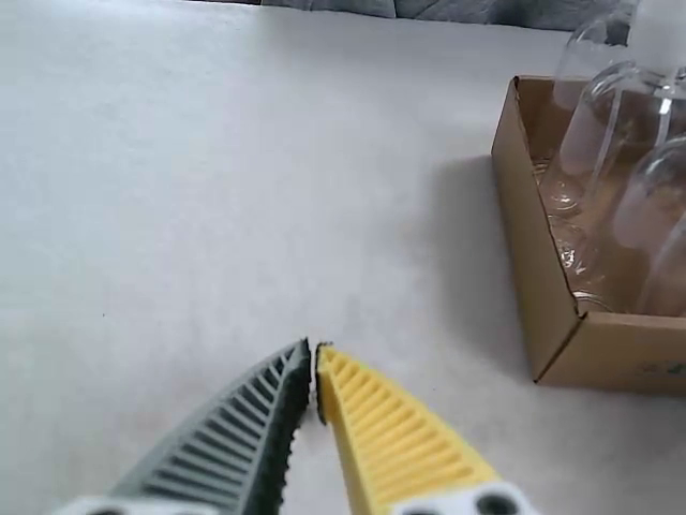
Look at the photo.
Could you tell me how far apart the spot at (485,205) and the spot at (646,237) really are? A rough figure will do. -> Roughly 9 centimetres.
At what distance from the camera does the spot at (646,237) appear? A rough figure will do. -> Roughly 24 centimetres.
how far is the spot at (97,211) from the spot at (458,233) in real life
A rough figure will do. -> Roughly 22 centimetres.
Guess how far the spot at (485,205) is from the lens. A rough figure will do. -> Roughly 31 centimetres.
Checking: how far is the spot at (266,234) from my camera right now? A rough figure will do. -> Roughly 28 centimetres.
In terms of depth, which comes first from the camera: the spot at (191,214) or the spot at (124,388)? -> The spot at (124,388).
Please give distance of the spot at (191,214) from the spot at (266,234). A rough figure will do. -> Roughly 5 centimetres.
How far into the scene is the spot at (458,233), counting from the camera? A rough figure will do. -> Roughly 29 centimetres.
